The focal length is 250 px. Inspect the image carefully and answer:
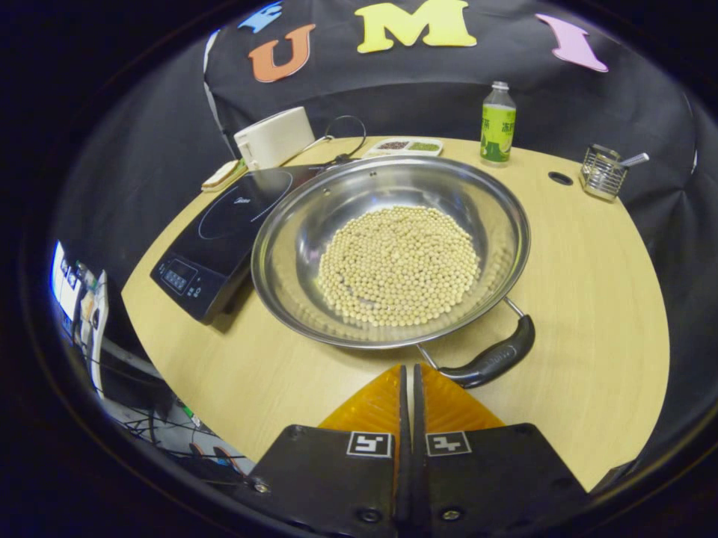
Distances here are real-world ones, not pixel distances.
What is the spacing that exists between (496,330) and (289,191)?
36.8 centimetres

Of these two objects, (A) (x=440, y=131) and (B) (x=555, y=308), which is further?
(A) (x=440, y=131)

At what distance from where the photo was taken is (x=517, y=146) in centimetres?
50.2

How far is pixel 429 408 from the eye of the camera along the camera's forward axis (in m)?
0.09

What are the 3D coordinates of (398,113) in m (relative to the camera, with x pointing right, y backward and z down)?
(0.091, -0.596, -0.553)

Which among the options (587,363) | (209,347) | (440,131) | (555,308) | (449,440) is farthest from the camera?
(440,131)

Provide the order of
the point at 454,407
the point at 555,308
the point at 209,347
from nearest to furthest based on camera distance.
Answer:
the point at 454,407
the point at 555,308
the point at 209,347

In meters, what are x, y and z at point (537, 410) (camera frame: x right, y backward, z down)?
(0.142, -0.126, 0.139)

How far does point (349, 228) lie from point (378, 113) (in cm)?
60.5

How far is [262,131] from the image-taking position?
48.7cm

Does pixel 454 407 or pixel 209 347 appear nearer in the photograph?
pixel 454 407

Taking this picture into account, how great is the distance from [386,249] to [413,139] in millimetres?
431

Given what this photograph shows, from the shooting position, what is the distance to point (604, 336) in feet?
0.45

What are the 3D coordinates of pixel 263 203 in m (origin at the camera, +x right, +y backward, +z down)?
(-0.162, -0.364, -0.121)

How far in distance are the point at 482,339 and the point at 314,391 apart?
0.556ft

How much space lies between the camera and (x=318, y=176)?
0.29 meters

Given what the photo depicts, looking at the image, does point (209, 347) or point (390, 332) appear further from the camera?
point (209, 347)

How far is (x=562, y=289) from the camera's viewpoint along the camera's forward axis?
191 mm

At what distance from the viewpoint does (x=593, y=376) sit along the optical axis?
120mm

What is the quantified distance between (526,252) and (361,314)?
0.515ft

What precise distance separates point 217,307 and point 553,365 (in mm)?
364

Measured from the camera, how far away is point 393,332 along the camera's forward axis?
0.643ft

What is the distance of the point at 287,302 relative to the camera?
0.21m
